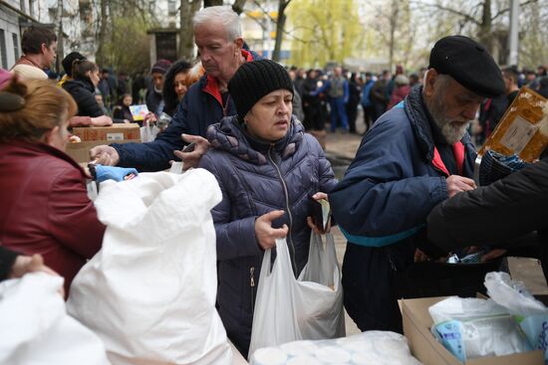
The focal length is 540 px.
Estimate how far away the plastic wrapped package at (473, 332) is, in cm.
160.7
